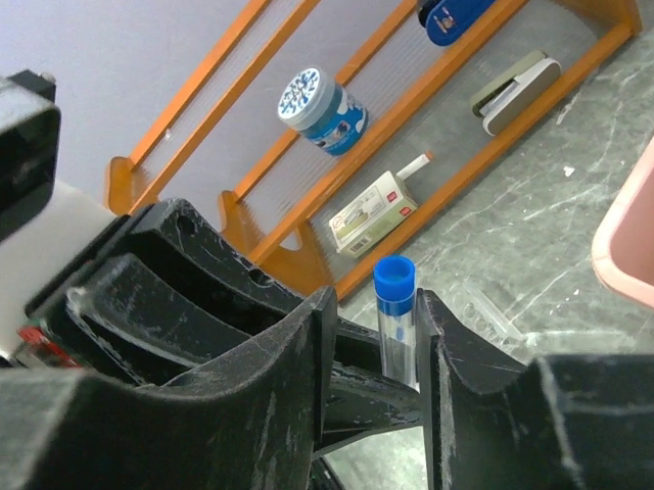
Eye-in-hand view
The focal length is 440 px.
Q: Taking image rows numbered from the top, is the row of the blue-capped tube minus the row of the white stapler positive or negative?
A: Positive
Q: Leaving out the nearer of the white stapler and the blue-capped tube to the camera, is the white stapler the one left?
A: Yes
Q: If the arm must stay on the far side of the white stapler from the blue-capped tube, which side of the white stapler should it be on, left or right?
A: Right
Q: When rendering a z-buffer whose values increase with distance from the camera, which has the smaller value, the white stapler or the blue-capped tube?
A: The blue-capped tube
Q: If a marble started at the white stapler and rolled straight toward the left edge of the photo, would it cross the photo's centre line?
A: Yes
